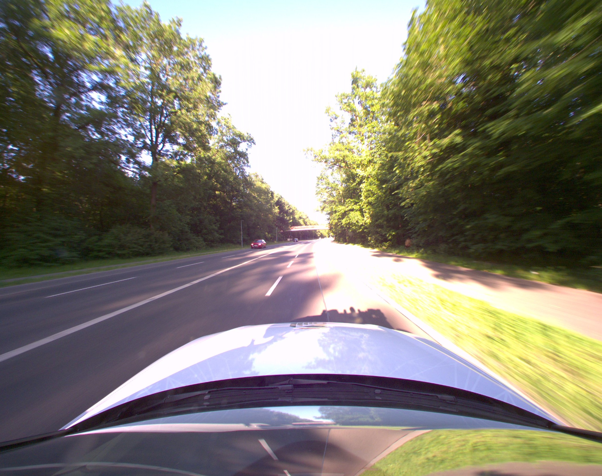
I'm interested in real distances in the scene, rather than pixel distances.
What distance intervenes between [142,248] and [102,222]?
15.5m

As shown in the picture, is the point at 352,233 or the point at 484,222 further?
the point at 352,233

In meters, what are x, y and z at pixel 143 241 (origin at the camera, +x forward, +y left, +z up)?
(21.43, 15.40, -0.49)

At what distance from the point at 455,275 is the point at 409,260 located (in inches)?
213

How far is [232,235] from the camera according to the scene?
148 feet

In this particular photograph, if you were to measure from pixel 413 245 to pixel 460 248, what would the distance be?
499 centimetres

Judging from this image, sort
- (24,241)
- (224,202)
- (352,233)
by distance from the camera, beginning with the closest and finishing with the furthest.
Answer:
(24,241), (352,233), (224,202)

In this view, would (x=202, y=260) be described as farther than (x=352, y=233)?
No

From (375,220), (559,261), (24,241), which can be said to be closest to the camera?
(559,261)

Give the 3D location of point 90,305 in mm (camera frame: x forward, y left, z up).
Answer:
(5270, 5032, -1587)

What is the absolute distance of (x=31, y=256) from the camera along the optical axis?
13.0 metres

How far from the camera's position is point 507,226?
9855mm

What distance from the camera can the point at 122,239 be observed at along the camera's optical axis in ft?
62.5

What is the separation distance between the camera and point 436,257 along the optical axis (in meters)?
13.5

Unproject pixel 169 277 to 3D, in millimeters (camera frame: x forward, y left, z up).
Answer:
(8877, 5346, -1602)

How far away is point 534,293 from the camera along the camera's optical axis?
5.53 m

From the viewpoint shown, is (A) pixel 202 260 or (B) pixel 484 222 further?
(A) pixel 202 260

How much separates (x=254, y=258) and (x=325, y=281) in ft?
33.1

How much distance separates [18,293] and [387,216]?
79.8ft

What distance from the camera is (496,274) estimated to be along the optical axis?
8.10 meters

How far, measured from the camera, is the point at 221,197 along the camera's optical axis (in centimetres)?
4895

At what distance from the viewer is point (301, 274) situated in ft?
31.1

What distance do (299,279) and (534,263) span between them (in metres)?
8.92
